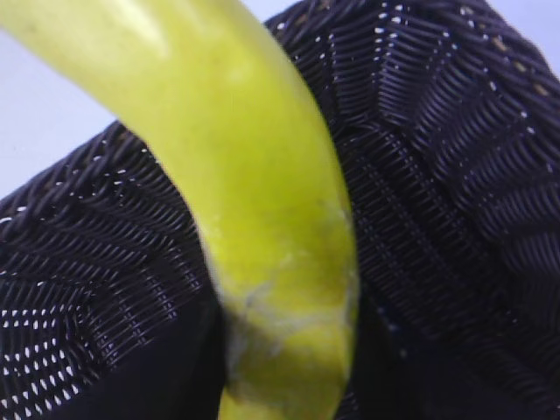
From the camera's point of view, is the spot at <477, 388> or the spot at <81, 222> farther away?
spot at <81, 222>
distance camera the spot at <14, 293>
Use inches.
9.1
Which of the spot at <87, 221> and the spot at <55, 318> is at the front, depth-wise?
spot at <87, 221>
